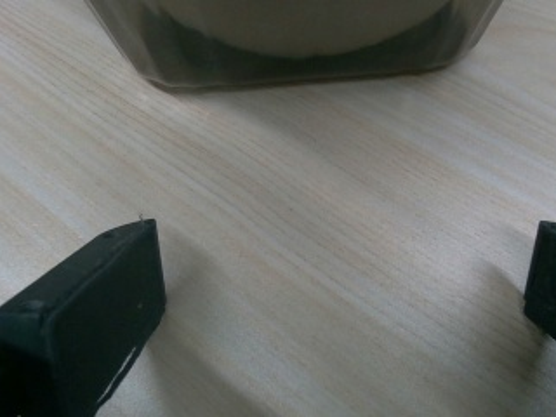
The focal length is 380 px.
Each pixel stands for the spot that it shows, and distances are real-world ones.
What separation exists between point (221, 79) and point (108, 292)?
8.1cm

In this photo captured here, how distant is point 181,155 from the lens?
0.399ft

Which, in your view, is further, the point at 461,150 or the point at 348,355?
the point at 461,150

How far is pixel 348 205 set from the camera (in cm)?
10.9

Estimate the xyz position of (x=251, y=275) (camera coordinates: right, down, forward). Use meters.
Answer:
(-0.007, 0.018, 0.102)

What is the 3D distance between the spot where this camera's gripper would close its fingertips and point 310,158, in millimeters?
24

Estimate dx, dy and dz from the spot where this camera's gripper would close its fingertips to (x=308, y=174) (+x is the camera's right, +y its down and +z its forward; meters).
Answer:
(-0.009, -0.017, 0.003)

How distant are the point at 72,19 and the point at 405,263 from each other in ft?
0.512

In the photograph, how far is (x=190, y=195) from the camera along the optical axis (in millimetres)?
115

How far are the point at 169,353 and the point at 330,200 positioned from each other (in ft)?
0.192

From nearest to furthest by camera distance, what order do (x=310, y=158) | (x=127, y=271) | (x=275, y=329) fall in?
(x=127, y=271) → (x=275, y=329) → (x=310, y=158)

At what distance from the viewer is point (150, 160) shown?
122 millimetres

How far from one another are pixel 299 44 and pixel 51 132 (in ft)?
0.283

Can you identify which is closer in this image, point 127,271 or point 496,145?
point 127,271

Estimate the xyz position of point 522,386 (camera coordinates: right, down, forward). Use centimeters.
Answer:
(5.7, 4.2, 8.4)

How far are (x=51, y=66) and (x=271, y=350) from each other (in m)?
0.129

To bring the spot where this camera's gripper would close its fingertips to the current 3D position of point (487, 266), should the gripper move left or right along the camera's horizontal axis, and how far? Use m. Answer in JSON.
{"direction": "right", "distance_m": 0.038}

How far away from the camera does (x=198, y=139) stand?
0.124 metres

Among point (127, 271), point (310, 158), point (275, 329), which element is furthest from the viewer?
point (310, 158)

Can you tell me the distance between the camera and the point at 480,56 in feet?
0.426

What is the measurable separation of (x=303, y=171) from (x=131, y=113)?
6.2 cm

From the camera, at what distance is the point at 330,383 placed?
0.089m

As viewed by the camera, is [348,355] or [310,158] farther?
[310,158]

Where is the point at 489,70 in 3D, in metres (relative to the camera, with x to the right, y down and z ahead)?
(0.074, -0.049, 0.127)

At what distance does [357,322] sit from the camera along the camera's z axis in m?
0.094

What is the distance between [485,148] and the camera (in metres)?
0.113

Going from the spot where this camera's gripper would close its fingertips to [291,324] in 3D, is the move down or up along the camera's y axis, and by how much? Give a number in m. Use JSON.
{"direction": "down", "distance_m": 0.023}
